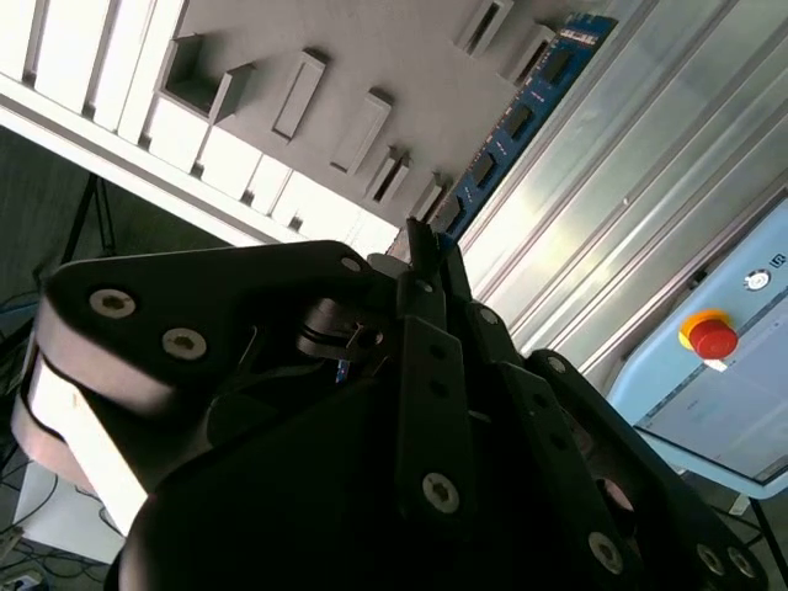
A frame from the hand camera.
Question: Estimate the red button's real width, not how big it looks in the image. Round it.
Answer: Looks like 3 centimetres.

